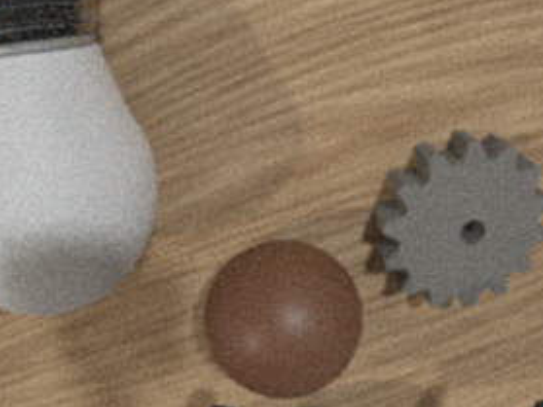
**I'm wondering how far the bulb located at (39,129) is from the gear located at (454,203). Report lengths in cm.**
9.5

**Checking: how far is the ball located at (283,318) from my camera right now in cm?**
9.7

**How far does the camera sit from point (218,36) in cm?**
10.8

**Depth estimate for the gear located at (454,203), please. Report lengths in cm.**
11.4

